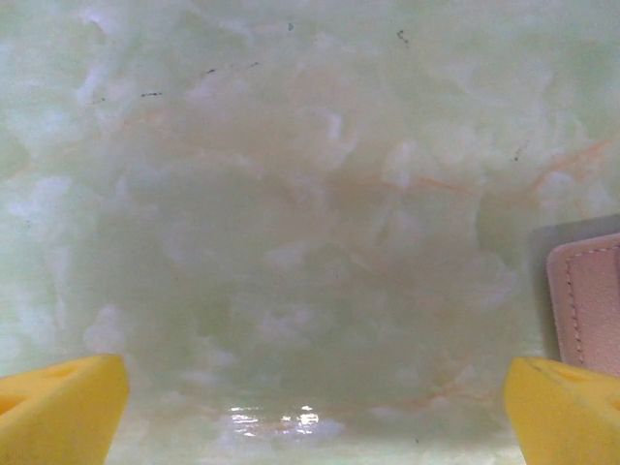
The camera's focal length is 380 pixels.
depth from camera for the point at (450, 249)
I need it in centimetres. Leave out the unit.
10.0
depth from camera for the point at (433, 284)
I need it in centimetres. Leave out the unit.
10.1
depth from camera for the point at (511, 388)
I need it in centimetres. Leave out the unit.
9.0
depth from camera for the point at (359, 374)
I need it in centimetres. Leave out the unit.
10.3
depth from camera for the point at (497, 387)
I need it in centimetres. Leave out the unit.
10.2
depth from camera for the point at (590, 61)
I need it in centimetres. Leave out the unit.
9.6
